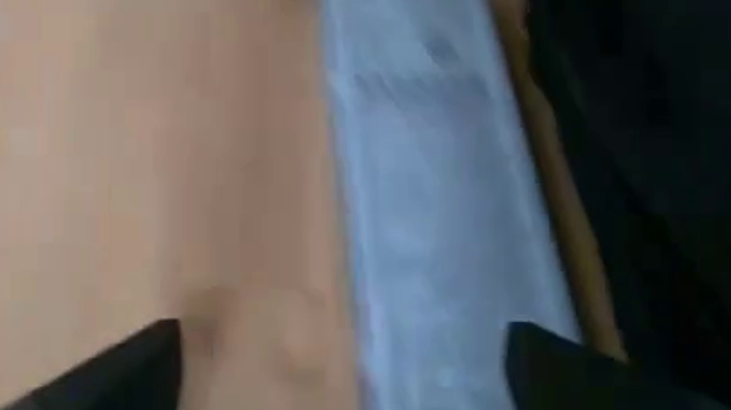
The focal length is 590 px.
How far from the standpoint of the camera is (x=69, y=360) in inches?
4.85

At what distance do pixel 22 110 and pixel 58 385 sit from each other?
111 mm

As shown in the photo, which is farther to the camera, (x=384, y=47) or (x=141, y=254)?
(x=384, y=47)

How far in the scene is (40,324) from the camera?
126 mm

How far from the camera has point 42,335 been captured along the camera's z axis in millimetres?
125

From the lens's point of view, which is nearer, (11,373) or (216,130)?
(11,373)

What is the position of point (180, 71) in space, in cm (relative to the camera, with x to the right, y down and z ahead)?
(-5.4, -3.9, 16.8)

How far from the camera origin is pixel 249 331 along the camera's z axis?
0.134 meters

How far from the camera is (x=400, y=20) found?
185 millimetres

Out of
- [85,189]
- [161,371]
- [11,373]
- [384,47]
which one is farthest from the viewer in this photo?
[384,47]

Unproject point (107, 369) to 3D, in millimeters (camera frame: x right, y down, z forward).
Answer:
(-35, 23, 75)

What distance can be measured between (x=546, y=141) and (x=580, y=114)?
0.011 meters

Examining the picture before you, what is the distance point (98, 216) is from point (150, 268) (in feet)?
0.066

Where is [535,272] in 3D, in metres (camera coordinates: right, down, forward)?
(0.042, 0.017, 0.150)

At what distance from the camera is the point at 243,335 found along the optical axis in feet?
0.438

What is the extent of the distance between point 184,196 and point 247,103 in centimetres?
3.4

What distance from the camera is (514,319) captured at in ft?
0.475

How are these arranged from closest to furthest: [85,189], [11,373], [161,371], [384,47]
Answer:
[161,371]
[11,373]
[85,189]
[384,47]

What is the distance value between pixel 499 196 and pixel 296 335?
6.4 cm

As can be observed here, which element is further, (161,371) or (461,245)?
(461,245)

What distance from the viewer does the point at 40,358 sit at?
0.122 metres

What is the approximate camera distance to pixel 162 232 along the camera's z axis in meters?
0.143

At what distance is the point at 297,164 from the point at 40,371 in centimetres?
8.2
